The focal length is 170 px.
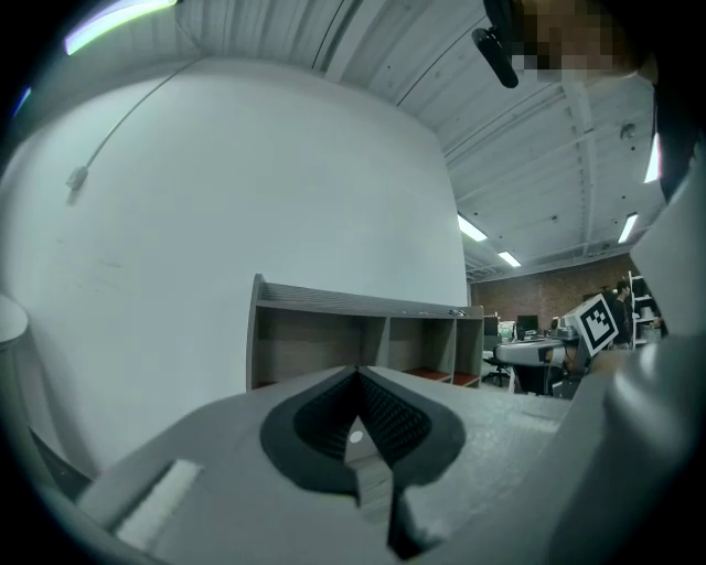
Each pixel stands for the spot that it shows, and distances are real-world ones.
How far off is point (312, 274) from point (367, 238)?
0.235 metres

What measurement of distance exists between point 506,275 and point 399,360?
5433 millimetres

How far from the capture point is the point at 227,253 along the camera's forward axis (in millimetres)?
375

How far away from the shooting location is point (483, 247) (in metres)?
3.111

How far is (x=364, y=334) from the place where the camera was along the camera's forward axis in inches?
19.47

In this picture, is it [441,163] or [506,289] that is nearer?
[441,163]

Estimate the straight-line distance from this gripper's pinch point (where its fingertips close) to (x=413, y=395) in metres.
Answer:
0.049

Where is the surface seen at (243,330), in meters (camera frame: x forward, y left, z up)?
(0.369, 0.283, -0.119)

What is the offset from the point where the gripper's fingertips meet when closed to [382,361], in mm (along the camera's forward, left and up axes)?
(287, -63, -145)

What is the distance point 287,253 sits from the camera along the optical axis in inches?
17.60

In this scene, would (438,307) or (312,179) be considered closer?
(312,179)

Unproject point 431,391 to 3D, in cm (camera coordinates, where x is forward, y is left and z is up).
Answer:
(6.6, -3.6, -5.0)

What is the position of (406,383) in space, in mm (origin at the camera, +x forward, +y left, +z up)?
(82, -29, -55)

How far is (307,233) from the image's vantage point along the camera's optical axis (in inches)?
18.88

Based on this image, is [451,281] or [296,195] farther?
[451,281]

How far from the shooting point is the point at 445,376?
48.6 centimetres

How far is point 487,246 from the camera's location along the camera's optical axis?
9.539 feet

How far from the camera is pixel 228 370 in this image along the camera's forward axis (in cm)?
33.6

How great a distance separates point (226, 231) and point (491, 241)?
13.301ft

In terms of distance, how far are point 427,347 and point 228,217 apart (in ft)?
2.674

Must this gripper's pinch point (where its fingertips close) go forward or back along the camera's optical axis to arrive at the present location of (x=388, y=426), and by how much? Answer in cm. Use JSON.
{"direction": "back", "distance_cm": 4.2}

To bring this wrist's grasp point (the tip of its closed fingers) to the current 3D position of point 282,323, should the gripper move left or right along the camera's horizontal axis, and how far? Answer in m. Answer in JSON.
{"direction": "left", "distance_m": 0.197}

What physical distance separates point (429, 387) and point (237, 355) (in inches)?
18.00

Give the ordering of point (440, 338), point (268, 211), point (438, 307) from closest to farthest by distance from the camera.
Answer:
point (268, 211)
point (440, 338)
point (438, 307)

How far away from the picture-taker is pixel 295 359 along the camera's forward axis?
41.3 centimetres

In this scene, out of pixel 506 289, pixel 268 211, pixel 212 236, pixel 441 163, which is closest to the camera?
pixel 212 236

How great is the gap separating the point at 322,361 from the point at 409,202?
74.2 centimetres
